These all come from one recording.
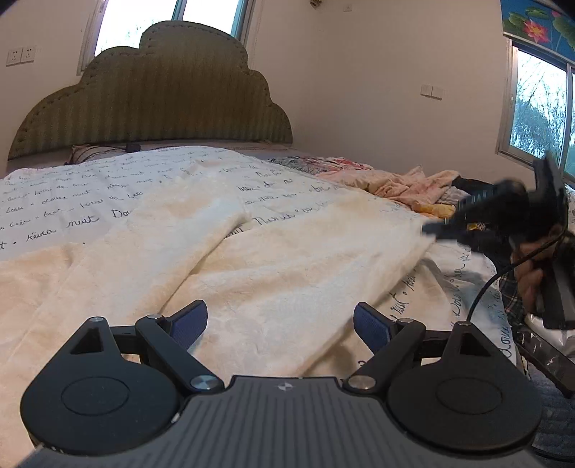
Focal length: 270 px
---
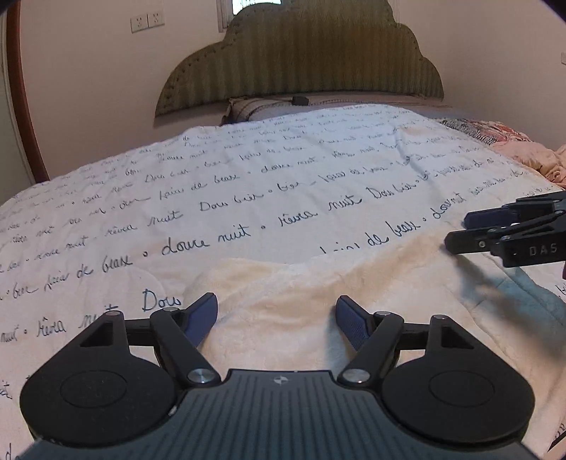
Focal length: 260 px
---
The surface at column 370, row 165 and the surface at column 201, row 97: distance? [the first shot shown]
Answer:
4.5 feet
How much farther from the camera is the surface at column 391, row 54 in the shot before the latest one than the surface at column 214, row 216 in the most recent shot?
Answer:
4.5 feet
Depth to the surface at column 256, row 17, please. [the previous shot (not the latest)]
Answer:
5.0 feet
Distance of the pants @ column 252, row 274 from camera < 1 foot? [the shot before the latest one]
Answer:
yes
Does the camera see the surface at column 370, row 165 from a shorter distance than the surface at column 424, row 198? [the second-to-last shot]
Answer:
no
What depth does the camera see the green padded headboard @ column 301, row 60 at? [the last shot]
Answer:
4.1 feet
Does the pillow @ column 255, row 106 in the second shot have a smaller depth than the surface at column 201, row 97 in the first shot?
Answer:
yes
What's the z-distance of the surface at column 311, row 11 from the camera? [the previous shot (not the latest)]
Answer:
6.0 feet
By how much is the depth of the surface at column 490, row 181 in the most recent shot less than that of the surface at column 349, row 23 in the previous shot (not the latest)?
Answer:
4.6 feet
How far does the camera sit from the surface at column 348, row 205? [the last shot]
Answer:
1.0 feet
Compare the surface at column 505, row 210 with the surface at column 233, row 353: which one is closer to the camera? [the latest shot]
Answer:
the surface at column 233, row 353
